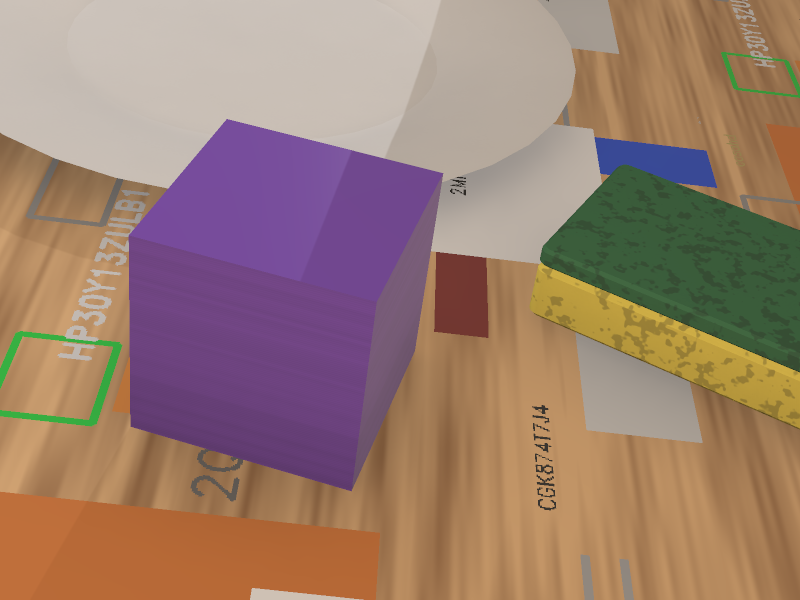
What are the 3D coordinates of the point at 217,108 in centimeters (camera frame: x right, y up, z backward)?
(-6.5, 6.8, -47.1)

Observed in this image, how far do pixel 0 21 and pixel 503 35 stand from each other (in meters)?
0.194

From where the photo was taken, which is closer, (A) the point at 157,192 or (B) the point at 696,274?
(B) the point at 696,274

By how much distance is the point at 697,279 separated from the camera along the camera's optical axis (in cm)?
38.3

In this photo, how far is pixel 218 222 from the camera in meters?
0.315

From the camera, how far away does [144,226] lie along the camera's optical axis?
31.0 cm

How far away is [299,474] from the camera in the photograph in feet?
1.101

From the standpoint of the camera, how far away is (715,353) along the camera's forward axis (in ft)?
1.224

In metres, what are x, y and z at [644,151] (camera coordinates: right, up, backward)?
(0.091, 0.055, -0.491)

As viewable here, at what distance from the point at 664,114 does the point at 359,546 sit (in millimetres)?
263

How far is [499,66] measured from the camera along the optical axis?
1.669ft

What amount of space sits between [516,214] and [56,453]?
0.183 metres

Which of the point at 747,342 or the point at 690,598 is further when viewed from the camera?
the point at 747,342

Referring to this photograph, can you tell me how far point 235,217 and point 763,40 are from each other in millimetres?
346

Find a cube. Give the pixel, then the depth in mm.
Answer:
(279,300), 305 mm

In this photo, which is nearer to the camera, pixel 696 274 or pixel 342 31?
pixel 696 274

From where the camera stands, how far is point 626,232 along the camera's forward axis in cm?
39.9

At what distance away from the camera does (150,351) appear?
0.326 metres
